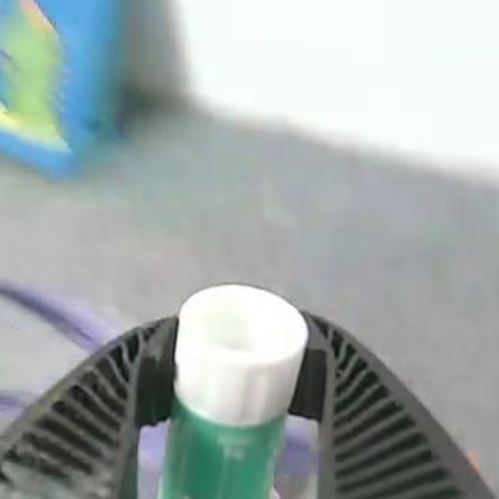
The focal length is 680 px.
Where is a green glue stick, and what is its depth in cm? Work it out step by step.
Pixel: (224, 451)
Edges: (169, 424), (283, 439)
Apparent size = sqrt((283 - 169)**2 + (439 - 424)**2) = 115 px
Actual size ~ 2.0 cm
Depth = focal length * actual size / apparent size = 680 * 2.0 / 115 = 11.8 cm
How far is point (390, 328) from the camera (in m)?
0.437
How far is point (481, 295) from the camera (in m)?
0.453
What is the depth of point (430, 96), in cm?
54.0
